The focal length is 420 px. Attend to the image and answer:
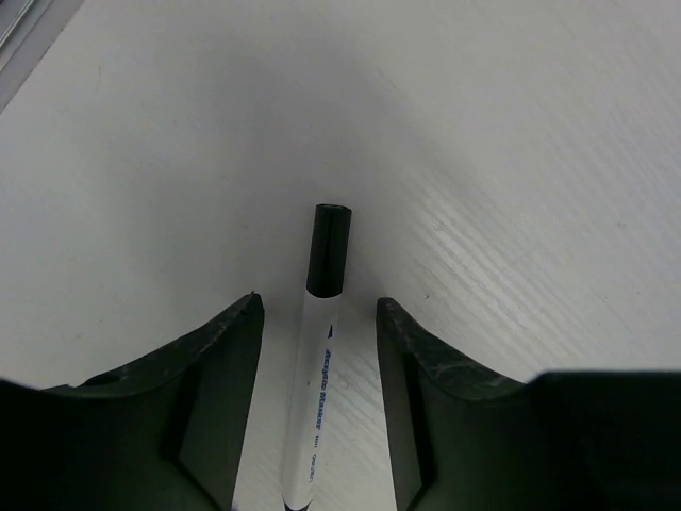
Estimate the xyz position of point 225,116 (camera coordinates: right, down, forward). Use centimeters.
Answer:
(-3.6, -4.8, 13.9)

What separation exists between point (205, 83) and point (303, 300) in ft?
0.26

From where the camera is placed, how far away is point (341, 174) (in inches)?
5.54

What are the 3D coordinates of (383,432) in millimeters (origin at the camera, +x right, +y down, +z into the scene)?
(20, 67, 161)

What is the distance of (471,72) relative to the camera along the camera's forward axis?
5.16 inches

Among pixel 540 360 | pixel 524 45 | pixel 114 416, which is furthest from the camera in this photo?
pixel 540 360

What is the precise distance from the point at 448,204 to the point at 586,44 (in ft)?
0.21

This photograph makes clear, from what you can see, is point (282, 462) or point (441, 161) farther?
point (282, 462)

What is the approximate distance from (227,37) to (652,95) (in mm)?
136

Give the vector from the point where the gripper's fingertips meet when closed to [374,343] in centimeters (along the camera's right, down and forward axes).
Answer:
(2.0, 1.4, 0.4)

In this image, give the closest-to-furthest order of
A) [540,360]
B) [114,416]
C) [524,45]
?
[114,416] → [524,45] → [540,360]

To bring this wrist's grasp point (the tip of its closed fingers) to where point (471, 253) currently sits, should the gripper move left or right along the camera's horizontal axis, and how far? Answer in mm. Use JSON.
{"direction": "right", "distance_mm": 53}

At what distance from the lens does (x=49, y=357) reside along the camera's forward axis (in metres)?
0.16

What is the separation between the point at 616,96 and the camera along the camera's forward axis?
0.13 m

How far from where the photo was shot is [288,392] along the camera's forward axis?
6.30 inches

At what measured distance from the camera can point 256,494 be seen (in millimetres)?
171

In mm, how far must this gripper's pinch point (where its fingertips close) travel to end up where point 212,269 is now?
40

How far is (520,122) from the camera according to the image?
0.438 ft

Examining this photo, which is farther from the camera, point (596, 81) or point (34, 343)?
point (34, 343)

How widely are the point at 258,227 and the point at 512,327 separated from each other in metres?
0.10

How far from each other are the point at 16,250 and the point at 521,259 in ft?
0.60

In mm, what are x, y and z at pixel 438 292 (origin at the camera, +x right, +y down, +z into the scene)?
(38, 12, 147)

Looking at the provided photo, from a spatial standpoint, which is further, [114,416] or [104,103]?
[104,103]

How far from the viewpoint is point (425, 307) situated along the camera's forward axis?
0.15 m

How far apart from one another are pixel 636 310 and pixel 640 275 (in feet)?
0.04

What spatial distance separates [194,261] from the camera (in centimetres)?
15.1

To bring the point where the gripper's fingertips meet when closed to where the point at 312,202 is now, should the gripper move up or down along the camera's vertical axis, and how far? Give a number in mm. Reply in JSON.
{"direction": "up", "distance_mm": 36}
